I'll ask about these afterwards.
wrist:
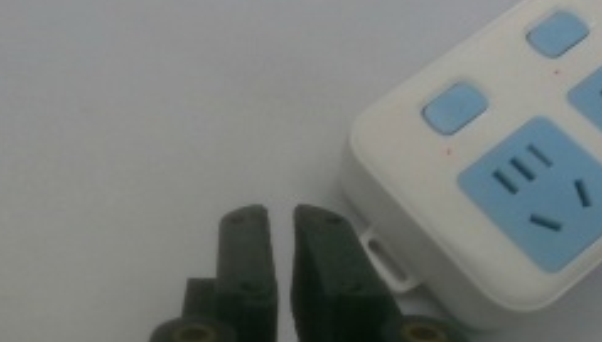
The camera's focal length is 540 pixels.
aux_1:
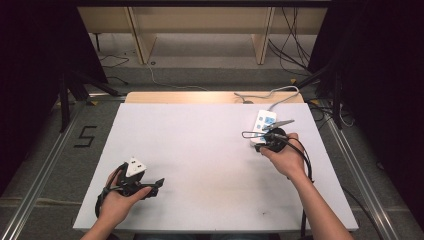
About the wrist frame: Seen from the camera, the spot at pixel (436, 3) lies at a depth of 21.6 cm.
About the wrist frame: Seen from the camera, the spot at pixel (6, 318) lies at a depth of 15.3 cm.
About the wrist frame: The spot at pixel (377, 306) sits 7.5 cm from the camera.
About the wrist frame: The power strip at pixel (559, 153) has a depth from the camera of 15.5 cm.
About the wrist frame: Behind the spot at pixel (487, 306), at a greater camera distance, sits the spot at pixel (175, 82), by 5.6 cm.
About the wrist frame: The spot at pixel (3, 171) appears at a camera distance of 17.5 cm.
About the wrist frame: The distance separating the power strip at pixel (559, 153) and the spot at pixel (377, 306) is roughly 10.2 cm.
